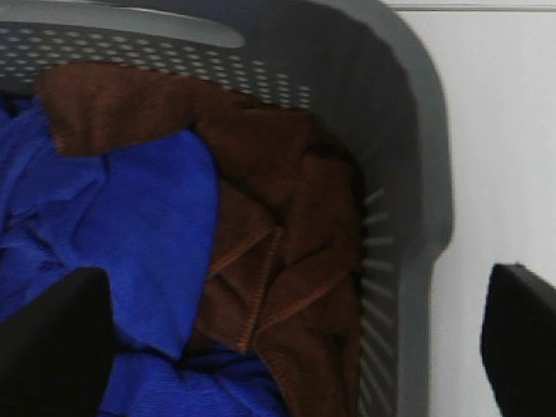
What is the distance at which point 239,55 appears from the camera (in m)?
0.265

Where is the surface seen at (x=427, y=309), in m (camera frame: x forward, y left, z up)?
(0.215, -0.052, -0.034)

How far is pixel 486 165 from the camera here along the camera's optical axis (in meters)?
0.380

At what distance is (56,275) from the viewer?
0.304 m

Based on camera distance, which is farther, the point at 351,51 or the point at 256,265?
the point at 256,265

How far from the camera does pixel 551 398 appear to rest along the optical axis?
9.7 centimetres

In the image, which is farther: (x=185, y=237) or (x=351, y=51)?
(x=185, y=237)

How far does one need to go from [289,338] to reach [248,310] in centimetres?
2.7

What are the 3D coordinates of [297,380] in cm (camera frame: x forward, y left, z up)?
(33.0, -1.1, -8.8)

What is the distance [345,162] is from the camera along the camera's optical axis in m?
0.330

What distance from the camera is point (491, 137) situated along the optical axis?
0.381 meters

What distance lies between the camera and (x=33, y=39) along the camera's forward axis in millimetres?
279

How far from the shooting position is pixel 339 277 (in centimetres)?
31.8

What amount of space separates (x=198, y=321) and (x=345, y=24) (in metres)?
0.187

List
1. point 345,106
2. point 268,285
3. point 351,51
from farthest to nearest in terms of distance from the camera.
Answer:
point 268,285
point 345,106
point 351,51

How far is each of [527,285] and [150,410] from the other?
244 mm

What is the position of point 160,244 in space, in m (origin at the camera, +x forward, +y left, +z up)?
(0.311, 0.058, -0.017)

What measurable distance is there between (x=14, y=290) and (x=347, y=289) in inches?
6.51

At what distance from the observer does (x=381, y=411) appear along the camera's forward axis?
251 mm

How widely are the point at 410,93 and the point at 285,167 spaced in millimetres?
148

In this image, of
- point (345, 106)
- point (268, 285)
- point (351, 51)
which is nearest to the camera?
point (351, 51)
